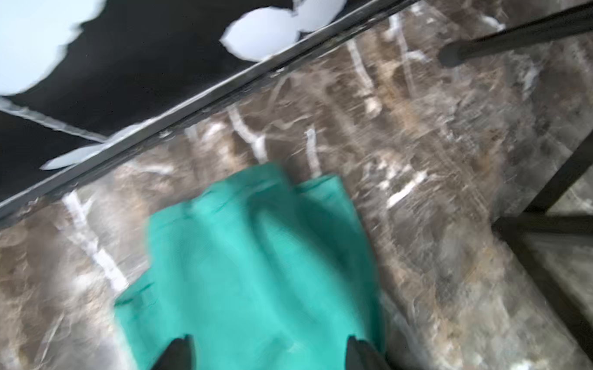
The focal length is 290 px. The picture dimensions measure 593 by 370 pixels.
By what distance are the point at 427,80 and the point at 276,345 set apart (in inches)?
9.55

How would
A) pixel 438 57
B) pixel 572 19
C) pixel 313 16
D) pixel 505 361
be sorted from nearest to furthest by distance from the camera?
pixel 572 19 → pixel 505 361 → pixel 438 57 → pixel 313 16

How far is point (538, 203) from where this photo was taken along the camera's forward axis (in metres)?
0.209

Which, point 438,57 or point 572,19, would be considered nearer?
point 572,19

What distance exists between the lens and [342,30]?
1.010ft

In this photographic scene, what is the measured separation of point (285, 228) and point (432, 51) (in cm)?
19.9

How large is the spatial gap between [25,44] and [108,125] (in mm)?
110

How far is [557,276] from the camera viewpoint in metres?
0.244

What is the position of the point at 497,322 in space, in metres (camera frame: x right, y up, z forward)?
(0.155, -0.100, 0.239)

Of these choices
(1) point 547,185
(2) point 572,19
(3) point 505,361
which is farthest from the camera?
(3) point 505,361

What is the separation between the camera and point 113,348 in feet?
0.758

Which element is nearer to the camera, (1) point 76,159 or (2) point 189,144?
(2) point 189,144

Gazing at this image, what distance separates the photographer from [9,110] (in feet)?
0.664

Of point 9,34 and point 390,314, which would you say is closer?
point 9,34

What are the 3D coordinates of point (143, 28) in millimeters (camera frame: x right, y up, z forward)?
(-112, 106, 205)

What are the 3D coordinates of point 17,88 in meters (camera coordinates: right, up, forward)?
(-0.198, 0.064, 0.192)

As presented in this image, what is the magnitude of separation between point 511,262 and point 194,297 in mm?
255

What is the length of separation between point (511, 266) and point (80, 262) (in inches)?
14.08

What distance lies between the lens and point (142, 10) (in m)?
0.193

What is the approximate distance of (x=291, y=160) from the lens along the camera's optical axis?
25.4cm

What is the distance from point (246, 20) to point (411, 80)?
151 mm

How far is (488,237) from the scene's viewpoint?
0.247 metres

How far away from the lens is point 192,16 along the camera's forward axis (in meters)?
0.219
